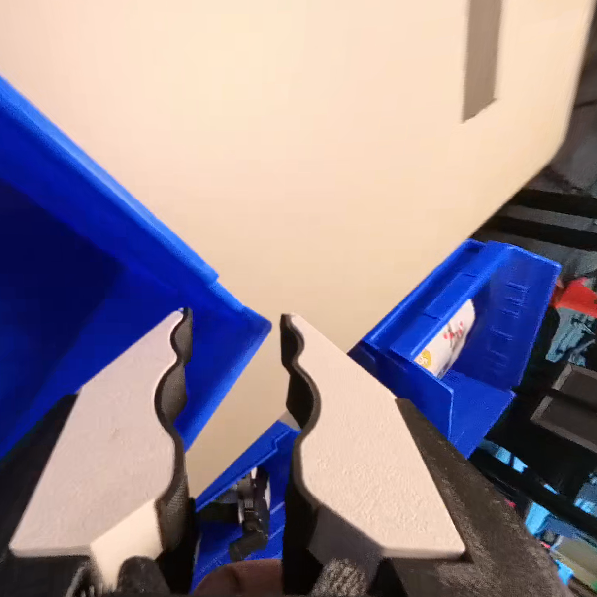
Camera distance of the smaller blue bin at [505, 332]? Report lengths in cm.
about 61.0 cm
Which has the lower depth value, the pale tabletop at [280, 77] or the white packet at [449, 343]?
the pale tabletop
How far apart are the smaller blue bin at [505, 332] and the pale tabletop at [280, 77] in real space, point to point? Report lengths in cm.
about 50.4 cm
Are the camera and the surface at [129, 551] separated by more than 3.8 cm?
yes
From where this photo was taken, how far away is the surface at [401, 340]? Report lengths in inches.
about 18.0 in
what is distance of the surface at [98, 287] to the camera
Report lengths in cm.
about 19.6 cm
